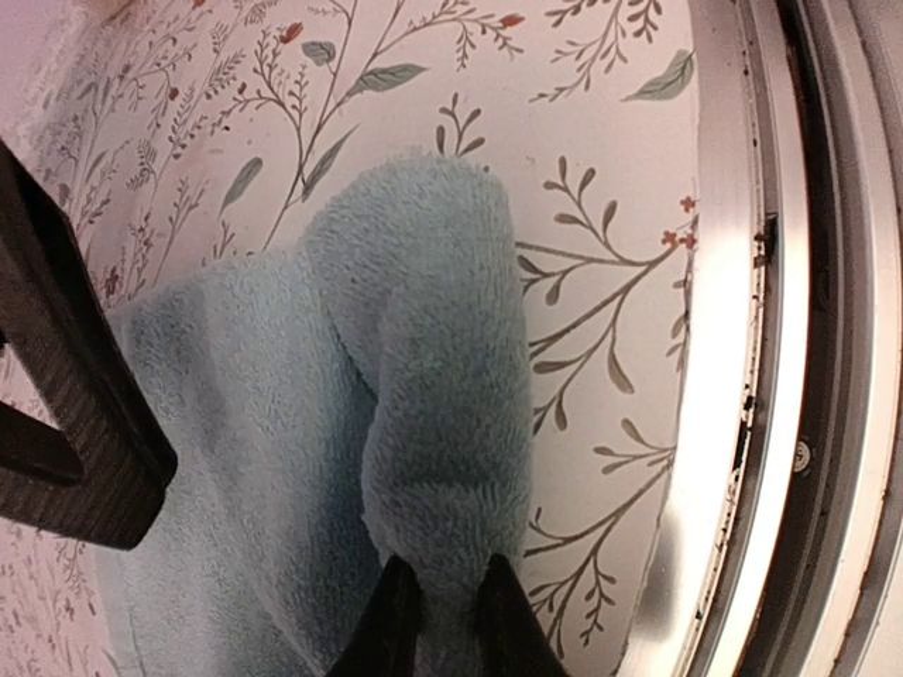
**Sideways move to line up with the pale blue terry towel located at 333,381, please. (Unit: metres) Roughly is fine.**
Just about 0.03m to the left.

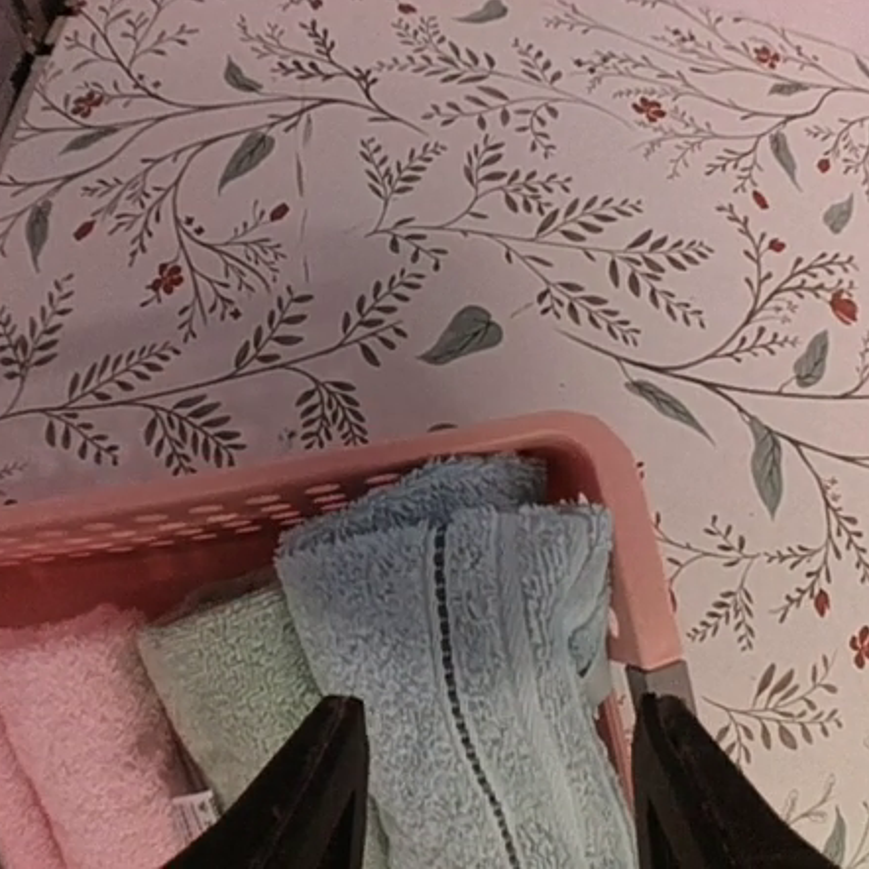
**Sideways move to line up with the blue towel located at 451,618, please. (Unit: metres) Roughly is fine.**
Just about 0.01m to the left.

